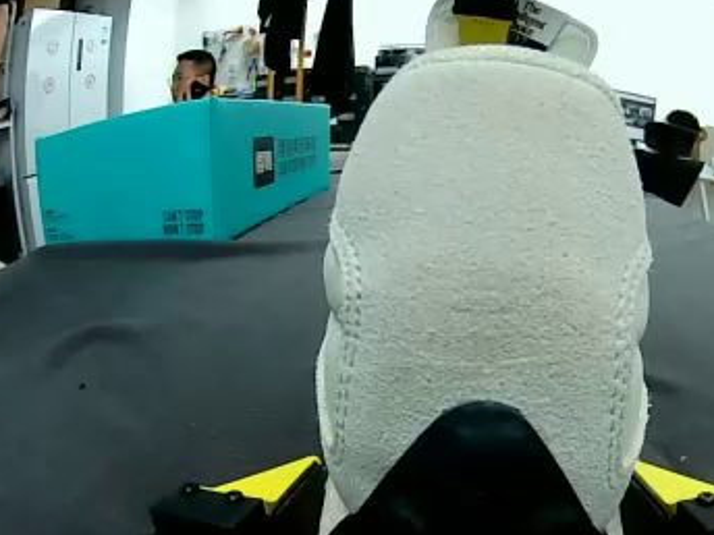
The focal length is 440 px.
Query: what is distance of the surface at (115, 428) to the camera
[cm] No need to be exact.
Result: Roughly 16cm.
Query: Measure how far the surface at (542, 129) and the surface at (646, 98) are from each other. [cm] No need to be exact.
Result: Looks like 334cm.
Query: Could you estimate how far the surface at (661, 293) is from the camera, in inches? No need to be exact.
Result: I'd say 11in.
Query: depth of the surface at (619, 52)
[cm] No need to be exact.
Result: 249cm.
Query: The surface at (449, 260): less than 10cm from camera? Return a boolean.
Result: True
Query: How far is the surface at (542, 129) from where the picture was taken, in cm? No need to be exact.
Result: Its depth is about 7cm.
